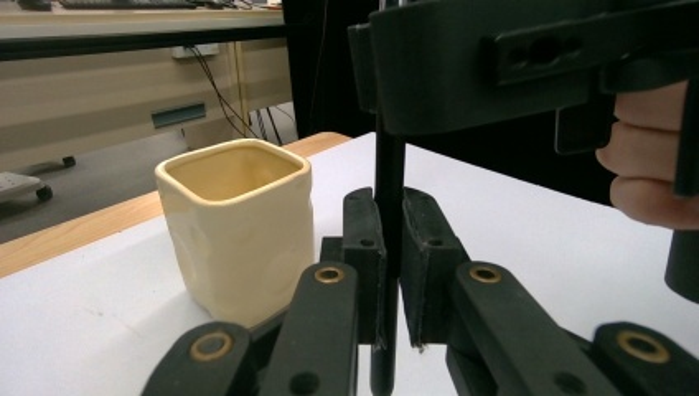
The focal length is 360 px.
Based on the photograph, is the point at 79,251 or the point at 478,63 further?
the point at 79,251

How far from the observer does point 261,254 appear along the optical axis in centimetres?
22.2

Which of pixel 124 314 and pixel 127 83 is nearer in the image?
pixel 124 314

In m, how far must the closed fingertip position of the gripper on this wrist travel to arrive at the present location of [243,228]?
0.117

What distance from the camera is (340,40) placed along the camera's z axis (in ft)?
4.046

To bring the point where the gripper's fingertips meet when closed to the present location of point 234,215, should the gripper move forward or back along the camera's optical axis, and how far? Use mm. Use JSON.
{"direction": "forward", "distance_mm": 85}

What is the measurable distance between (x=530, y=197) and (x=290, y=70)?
1.128 meters

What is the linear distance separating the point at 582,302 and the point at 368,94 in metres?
0.283

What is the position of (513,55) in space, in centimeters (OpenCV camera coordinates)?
(3.1, -2.6, 6.6)

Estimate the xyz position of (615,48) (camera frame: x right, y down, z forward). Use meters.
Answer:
(0.049, -0.027, 0.065)

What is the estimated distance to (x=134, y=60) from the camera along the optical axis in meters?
1.200

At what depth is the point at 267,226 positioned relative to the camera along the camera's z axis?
0.218 m

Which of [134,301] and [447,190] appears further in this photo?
[447,190]

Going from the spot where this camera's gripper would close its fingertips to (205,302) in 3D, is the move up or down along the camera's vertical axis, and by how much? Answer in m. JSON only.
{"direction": "down", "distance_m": 0.068}

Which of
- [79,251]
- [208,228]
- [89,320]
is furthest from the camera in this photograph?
[79,251]

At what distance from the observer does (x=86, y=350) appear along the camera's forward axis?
0.235 m

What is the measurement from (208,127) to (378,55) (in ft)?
6.150

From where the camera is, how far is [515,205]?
0.415 m

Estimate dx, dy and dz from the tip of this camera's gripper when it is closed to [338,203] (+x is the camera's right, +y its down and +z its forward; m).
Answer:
(-0.022, 0.001, 0.293)

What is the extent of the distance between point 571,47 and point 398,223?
49 mm

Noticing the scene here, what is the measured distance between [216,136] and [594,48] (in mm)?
1861

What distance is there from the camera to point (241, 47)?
144.7 centimetres

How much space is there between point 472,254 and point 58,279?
1.175ft

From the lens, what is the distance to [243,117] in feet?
5.202

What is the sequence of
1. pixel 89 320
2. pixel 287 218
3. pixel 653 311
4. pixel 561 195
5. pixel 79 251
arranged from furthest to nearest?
pixel 561 195 > pixel 79 251 > pixel 653 311 > pixel 89 320 > pixel 287 218

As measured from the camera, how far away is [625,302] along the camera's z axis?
0.935 ft

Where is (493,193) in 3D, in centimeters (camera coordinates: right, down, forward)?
(17.8, -0.4, 43.7)
